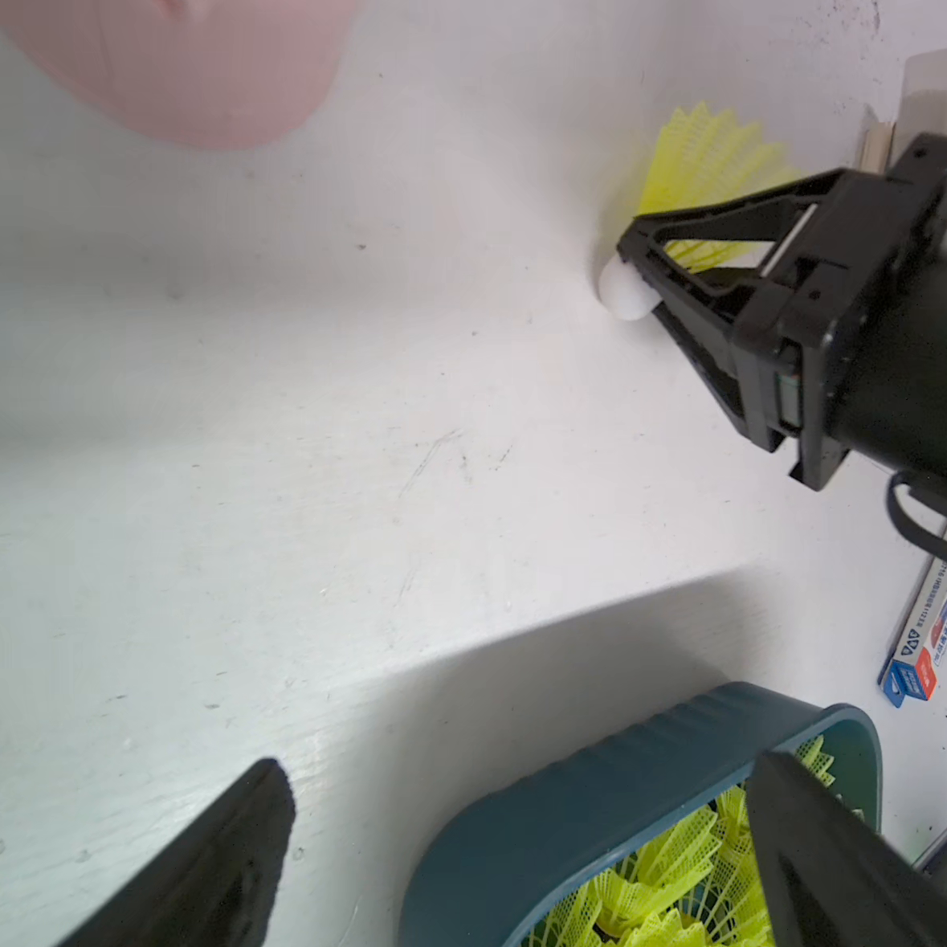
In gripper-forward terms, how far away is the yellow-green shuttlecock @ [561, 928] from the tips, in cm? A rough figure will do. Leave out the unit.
5
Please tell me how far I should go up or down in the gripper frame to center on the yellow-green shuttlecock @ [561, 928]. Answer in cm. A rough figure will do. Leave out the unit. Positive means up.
-14
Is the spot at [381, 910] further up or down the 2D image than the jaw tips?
down
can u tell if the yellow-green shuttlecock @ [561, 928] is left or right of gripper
right
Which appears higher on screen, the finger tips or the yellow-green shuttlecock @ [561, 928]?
the finger tips
